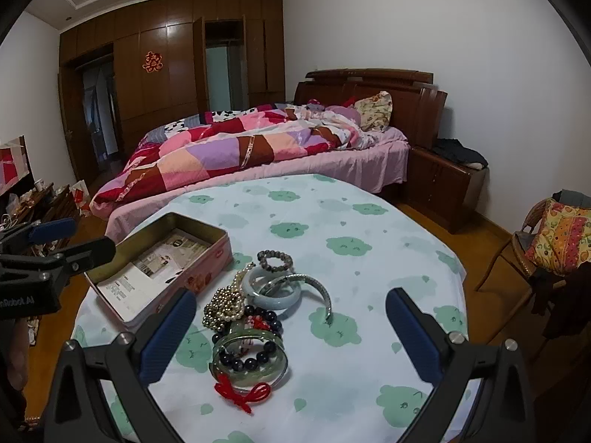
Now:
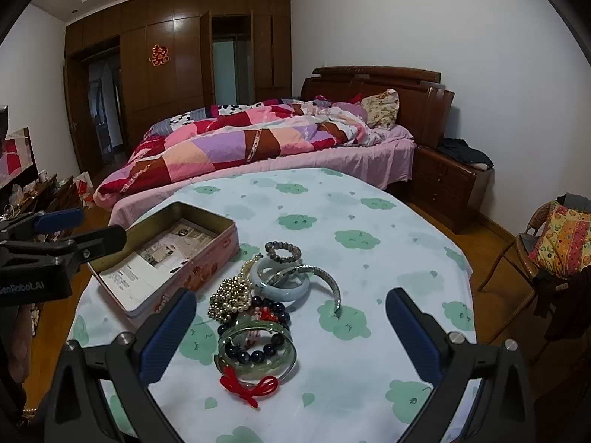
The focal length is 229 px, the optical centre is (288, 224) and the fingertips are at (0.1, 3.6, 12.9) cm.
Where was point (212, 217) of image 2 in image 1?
[205, 227]
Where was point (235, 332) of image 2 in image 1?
[229, 340]
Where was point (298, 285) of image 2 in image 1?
[289, 293]
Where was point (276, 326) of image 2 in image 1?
[268, 334]
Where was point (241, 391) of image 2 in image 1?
[235, 398]
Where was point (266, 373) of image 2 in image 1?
[259, 379]
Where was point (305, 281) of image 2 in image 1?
[297, 289]
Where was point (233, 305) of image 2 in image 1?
[226, 315]
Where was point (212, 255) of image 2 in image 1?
[205, 265]
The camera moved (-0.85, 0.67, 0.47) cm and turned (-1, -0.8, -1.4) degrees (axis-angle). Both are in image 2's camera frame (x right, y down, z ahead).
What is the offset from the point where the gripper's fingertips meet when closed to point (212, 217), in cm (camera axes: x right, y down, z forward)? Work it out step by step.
Same point in image 1: (205, 227)
Lens distortion: small
Corrected for the turn = (205, 227) rotated by (1, 0.8, 1.4) degrees = (209, 221)
Parallax in y = 221 - 217 = 4 px, too small to triangulate
Estimated depth ≈ 34.4 cm
Right of the camera ≈ -11.8 cm
Down from the camera ≈ -1.1 cm
From the fingertips = (right, down, depth) - fingertips = (-11.8, -1.1, 34.4) - (0.1, 3.6, 12.9) = (-11.9, -4.7, 21.5) cm
Would the fingertips close on that exact spot? no
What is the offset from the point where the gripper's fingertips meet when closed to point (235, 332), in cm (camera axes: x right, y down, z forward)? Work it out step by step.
Same point in image 1: (229, 340)
Lens distortion: too large to triangulate
Estimated depth ≈ 19.7 cm
Right of the camera ≈ -5.0 cm
Down from the camera ≈ 10.3 cm
From the fingertips = (right, down, depth) - fingertips = (-5.0, 10.3, 19.7) - (0.1, 3.6, 12.9) = (-5.1, 6.7, 6.8) cm
Would the fingertips close on that exact spot? no
